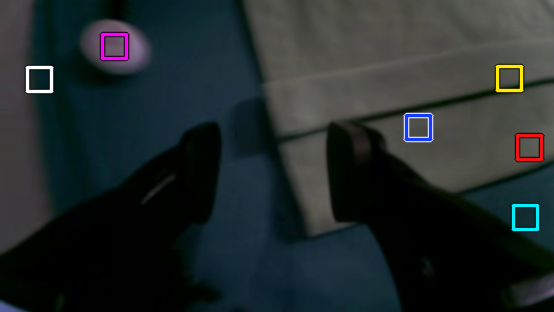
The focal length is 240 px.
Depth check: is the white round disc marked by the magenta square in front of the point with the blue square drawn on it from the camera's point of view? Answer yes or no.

yes

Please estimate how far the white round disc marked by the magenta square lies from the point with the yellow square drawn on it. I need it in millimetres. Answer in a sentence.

It comes to 307 millimetres.

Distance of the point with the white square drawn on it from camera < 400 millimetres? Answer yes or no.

yes

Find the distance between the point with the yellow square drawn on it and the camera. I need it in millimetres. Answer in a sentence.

It's 195 millimetres away.

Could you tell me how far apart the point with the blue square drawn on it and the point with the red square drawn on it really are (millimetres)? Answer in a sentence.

That's roughly 98 millimetres.

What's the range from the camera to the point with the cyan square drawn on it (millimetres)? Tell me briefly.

Maybe 183 millimetres.

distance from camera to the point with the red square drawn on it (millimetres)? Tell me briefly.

Depth: 190 millimetres.

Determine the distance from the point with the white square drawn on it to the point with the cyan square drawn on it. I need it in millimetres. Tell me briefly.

Best guess: 380 millimetres.

